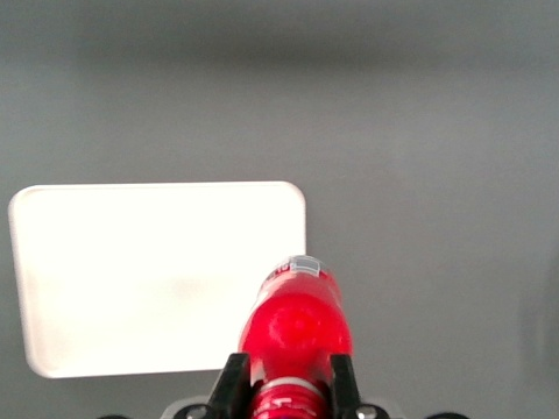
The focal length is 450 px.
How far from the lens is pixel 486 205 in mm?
639

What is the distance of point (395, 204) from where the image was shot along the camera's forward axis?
633mm

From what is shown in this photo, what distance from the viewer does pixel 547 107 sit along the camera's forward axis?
2.049 ft

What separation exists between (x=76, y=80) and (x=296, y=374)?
56.3 centimetres

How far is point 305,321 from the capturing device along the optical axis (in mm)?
173

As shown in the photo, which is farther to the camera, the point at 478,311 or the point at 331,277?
the point at 478,311

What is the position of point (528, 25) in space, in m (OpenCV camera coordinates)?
(0.349, -0.259, 0.608)

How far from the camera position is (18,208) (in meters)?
0.61

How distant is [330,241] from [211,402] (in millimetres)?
524

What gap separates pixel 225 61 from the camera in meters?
0.60

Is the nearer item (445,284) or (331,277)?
(331,277)

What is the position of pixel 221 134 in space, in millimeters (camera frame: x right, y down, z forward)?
(-76, -100, 610)

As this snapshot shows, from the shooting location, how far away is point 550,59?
2.021 feet

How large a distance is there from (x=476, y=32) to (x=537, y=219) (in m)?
0.29

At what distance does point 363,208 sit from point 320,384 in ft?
1.67

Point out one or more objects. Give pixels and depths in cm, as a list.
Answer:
- tray (143,277): 62.9 cm
- coke bottle (290,346): 16.1 cm

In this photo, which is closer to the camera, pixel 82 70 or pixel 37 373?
pixel 82 70

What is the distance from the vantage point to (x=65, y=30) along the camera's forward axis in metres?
0.59
